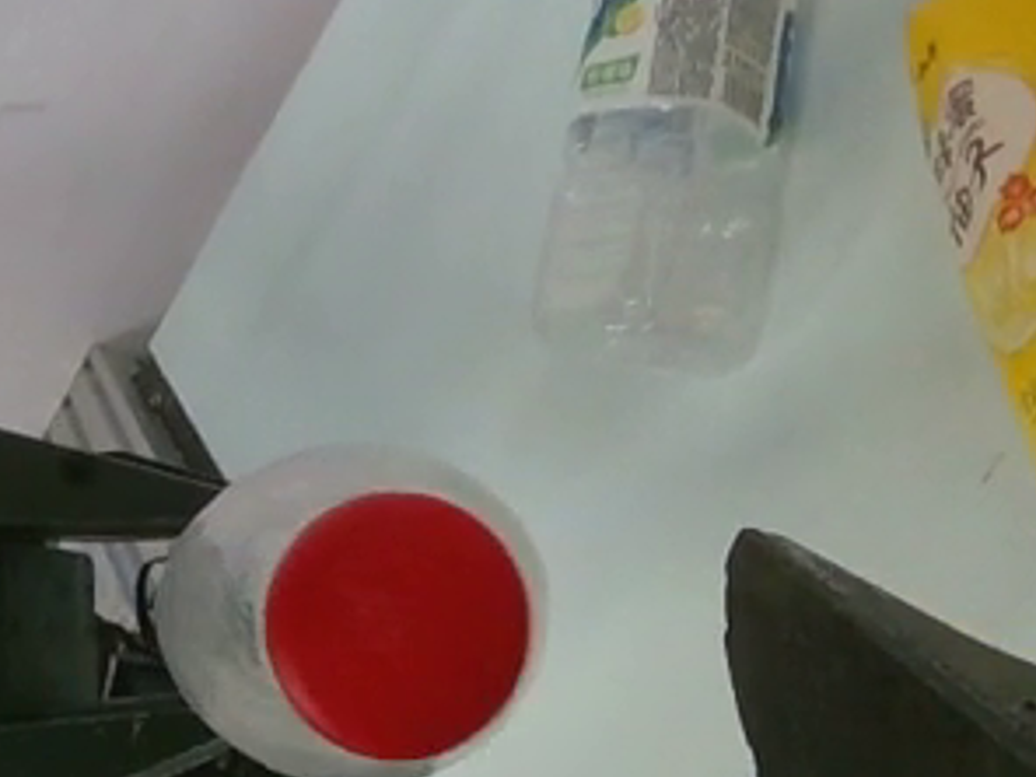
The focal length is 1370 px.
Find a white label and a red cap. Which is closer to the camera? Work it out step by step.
White label: at (988, 113), depth: about 35.8 cm
Red cap: at (397, 621), depth: about 15.5 cm
Comparison: 15.5 < 35.8
Closer: red cap
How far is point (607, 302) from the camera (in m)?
0.451
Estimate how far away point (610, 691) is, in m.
0.482
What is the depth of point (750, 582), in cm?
14.1
